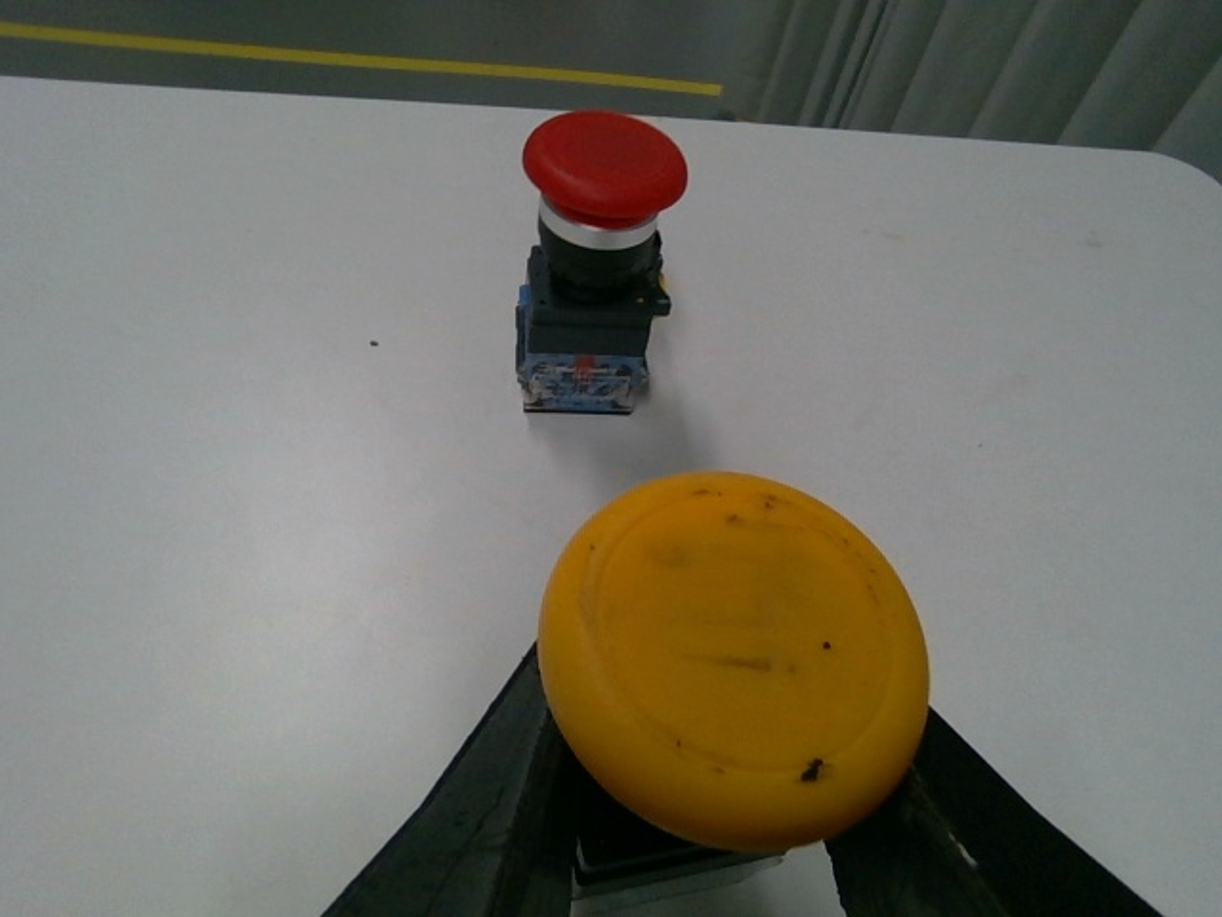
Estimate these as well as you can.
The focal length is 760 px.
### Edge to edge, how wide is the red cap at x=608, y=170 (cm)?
approx. 3.6cm

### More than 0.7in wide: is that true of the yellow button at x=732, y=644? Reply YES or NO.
YES

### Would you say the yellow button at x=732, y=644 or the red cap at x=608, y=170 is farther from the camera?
the red cap

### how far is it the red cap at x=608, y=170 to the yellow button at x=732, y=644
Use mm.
approx. 126mm

